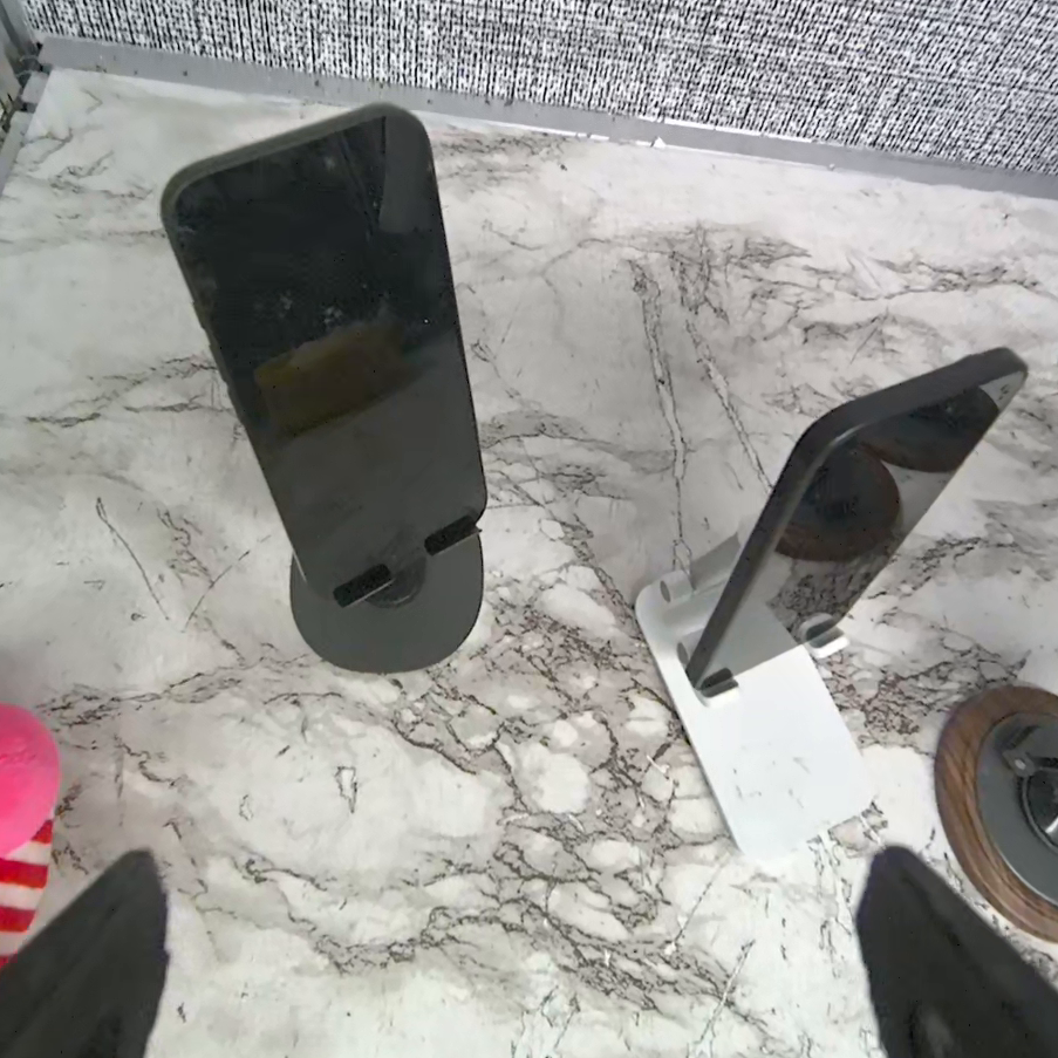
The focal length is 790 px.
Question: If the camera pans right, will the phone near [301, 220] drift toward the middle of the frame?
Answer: no

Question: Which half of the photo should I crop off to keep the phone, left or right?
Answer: right

